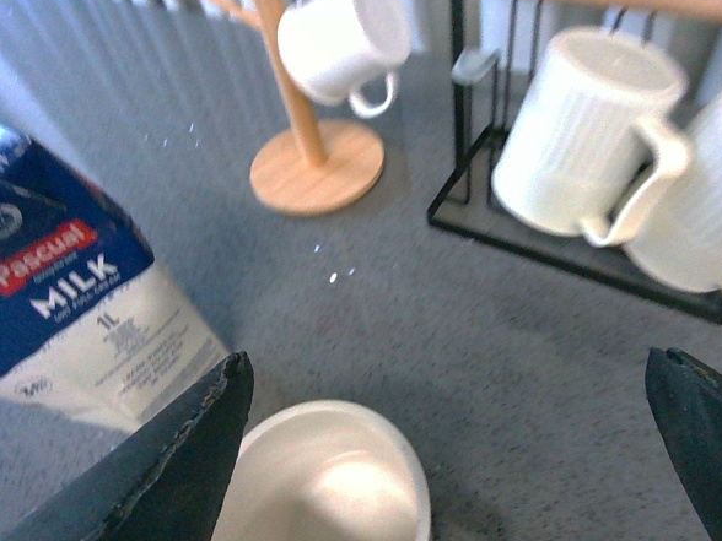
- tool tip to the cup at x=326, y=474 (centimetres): 21
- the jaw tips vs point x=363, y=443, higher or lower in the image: higher
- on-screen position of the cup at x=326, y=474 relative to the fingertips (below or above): below
